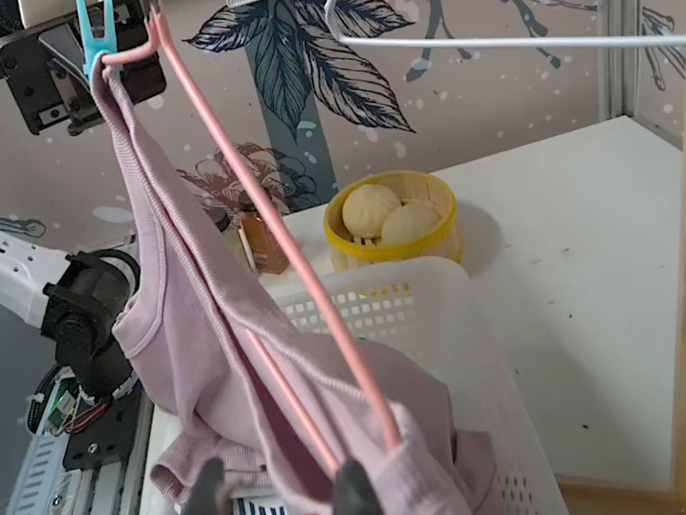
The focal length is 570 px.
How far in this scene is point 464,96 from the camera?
2.977 ft

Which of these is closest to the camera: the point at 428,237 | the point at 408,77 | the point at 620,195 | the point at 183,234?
the point at 183,234

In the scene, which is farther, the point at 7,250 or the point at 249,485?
the point at 7,250

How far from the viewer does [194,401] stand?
0.450 m

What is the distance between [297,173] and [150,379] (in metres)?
0.521

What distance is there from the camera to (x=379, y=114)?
900 mm

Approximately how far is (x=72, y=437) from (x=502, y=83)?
2.456ft

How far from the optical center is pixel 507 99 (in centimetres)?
92.1

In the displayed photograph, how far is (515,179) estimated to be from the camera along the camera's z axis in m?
0.834

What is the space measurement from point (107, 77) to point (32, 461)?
48.4 centimetres

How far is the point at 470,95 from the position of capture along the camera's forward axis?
909mm

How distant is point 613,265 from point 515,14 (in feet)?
1.272

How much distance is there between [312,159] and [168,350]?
1.780 feet

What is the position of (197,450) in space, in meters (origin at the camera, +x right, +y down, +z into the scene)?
(-0.114, 0.135, 0.456)

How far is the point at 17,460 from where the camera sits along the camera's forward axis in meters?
0.617

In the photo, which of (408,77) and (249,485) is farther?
(408,77)

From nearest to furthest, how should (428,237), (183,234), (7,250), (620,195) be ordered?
(183,234)
(7,250)
(428,237)
(620,195)

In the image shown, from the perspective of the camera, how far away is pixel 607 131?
875 mm

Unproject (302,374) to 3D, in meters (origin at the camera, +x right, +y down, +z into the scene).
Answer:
(-0.016, 0.039, 0.220)

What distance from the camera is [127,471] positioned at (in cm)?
58.4

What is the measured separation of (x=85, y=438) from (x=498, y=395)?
42.5cm

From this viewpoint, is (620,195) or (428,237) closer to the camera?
(428,237)

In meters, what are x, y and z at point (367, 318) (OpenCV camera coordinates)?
(0.021, 0.051, 0.576)
